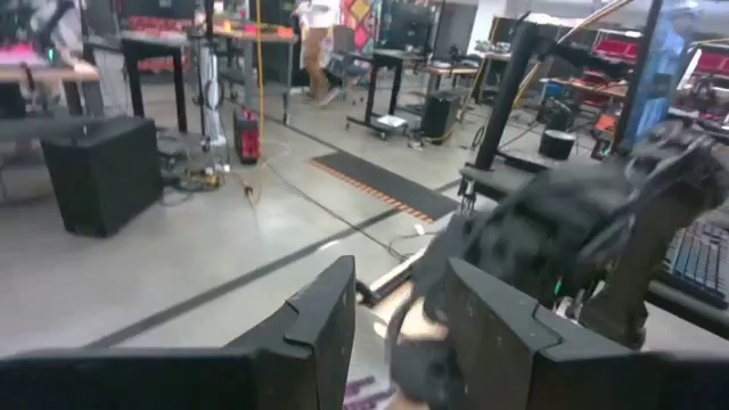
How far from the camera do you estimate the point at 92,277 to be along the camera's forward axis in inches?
73.39

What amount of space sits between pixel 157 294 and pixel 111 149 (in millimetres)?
868

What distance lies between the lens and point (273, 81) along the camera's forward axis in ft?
15.246

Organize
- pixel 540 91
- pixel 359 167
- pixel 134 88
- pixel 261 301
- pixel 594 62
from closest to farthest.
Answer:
pixel 594 62, pixel 261 301, pixel 134 88, pixel 359 167, pixel 540 91

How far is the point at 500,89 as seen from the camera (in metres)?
1.012

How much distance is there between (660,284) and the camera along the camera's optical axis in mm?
825

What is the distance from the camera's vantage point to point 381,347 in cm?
60.0

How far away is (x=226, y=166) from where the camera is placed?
3139 mm

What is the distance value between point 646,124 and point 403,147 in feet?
11.133

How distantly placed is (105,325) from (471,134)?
4.496 metres

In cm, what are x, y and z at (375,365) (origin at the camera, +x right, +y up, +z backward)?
(1.2, -25.4, -59.6)

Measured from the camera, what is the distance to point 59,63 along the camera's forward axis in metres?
2.056

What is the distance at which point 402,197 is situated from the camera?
315.8 cm

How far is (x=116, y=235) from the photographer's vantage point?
7.180ft

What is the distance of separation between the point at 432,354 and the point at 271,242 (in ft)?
7.232

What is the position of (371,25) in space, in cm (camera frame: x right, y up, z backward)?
(6.0, 269.9, -542.4)

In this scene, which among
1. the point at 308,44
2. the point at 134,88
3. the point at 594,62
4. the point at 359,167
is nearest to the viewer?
the point at 594,62

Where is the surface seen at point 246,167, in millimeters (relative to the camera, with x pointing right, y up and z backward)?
(-1073, 357, -3263)

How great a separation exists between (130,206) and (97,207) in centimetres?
26.7

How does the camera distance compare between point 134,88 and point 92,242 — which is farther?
point 134,88

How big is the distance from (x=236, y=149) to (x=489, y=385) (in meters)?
3.583

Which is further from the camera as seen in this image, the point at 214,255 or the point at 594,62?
the point at 214,255

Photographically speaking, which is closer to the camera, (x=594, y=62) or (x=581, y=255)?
(x=581, y=255)

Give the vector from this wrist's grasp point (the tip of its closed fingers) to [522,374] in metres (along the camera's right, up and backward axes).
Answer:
(0.017, -0.010, 0.046)

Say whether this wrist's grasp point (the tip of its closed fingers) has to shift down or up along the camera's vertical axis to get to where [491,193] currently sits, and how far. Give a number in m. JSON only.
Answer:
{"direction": "up", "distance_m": 0.062}

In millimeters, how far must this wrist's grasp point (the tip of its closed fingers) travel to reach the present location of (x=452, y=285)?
18

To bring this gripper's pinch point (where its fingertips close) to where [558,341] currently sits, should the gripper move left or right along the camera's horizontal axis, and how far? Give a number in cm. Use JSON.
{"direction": "right", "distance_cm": 2.1}
